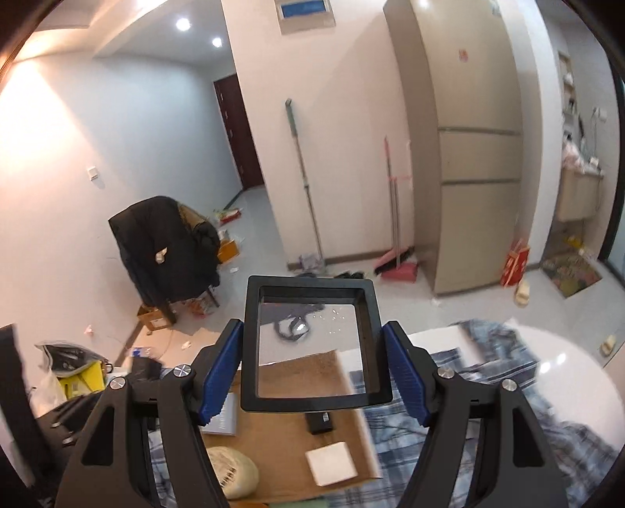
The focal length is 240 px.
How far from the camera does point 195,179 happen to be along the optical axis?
267.6cm

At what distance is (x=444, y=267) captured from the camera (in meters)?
1.18

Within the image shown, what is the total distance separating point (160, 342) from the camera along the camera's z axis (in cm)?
140.0

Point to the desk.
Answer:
(563,364)

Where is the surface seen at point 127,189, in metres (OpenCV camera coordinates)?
(-1.586, -0.618, 1.560)

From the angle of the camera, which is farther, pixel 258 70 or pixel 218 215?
pixel 218 215

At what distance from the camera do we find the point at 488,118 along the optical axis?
0.70 m

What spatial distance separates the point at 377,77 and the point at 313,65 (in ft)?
1.21

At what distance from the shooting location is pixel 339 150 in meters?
1.32

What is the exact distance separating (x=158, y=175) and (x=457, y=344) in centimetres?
264.6

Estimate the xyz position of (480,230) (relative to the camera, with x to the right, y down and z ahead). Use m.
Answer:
(0.878, -0.157, 1.020)

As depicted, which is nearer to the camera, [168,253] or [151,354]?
[168,253]

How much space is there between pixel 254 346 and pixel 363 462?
23.3 cm

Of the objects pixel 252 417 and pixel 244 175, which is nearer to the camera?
pixel 252 417

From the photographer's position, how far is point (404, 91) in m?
1.05

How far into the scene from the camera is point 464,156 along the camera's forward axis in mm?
830

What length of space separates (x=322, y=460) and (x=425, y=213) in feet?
4.37

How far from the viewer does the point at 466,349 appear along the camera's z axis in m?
0.29

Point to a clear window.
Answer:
(315,346)
